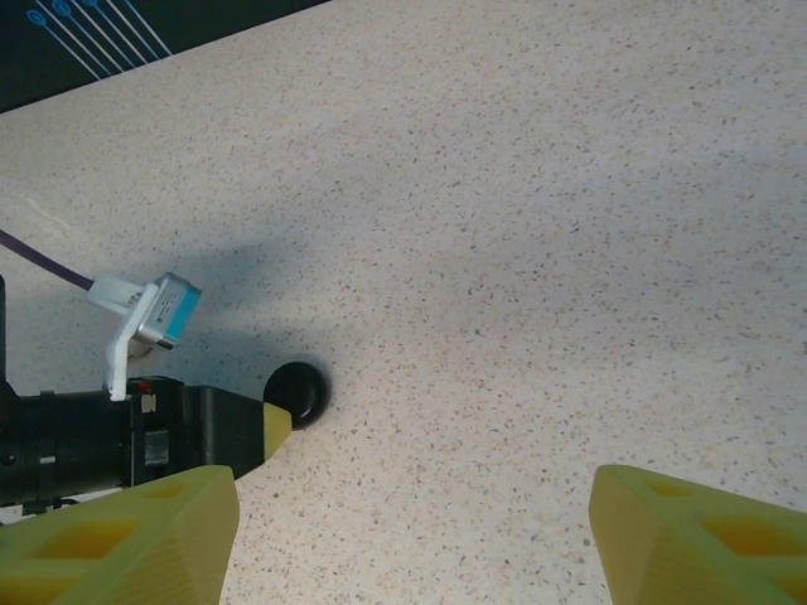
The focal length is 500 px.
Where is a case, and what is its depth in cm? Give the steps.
Location: (299, 390)
Edge pixels: (275, 370), (322, 413)
Size in the image = sqrt((322 - 275)**2 + (413 - 370)**2) = 64 px
Real size ~ 4.7 cm
Distance from the camera = focal length * real size / size in the image = 500 * 4.7 / 64 = 36.7 cm
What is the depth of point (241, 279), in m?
0.43
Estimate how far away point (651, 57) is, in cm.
38.9
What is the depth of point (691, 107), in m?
0.36
